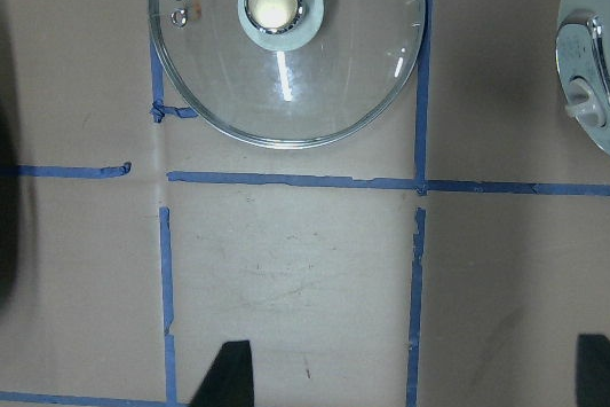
> how far sideways is the lid located at (286, 10) from the tool tip
[cm]
Something like 7.5 centimetres to the left.
> what's the forward distance to the lid located at (286, 10) from the fingertips along the tool axis
[cm]
25.5 centimetres ahead.
